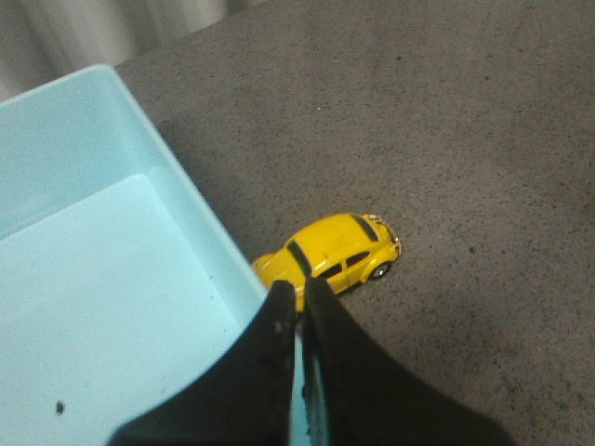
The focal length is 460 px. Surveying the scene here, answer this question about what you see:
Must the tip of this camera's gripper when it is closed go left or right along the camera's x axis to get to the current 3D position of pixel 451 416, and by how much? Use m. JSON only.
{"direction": "right", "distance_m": 0.019}

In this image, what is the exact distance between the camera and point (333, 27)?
51.4cm

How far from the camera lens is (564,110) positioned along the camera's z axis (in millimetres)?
403

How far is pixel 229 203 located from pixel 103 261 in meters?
0.099

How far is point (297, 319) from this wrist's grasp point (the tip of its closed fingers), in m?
0.093

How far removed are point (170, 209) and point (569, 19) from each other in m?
0.460

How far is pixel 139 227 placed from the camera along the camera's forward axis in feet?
1.128

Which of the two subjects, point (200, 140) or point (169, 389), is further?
point (200, 140)

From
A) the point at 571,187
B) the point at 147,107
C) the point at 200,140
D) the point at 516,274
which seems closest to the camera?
the point at 516,274

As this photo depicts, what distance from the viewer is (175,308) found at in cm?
30.0

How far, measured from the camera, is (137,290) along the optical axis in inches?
12.24

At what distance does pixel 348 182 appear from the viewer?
36.6cm

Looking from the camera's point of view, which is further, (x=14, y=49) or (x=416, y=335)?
(x=14, y=49)

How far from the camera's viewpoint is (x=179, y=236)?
0.335 m

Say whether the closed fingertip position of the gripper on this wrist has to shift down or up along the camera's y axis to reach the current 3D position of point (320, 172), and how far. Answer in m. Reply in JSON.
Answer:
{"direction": "up", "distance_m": 0.059}

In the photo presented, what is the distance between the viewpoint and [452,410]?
59mm

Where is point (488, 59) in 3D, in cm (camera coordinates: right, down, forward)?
(18.9, -14.4, 45.8)

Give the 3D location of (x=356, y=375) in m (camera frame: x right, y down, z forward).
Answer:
(0.009, 0.026, 0.069)

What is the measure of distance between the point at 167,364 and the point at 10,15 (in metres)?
0.368

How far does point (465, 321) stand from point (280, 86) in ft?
0.912

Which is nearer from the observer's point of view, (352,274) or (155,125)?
(352,274)

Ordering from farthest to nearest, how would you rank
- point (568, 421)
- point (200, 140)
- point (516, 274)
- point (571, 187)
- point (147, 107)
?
point (147, 107)
point (200, 140)
point (571, 187)
point (516, 274)
point (568, 421)

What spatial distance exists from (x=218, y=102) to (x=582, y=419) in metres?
0.369

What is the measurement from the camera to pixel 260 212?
35.2 centimetres

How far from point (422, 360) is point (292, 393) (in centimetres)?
23.3

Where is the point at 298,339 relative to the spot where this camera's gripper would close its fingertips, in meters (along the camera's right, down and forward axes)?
(0.001, 0.013, 0.041)

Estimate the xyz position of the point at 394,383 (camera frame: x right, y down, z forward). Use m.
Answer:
(0.014, 0.026, 0.066)
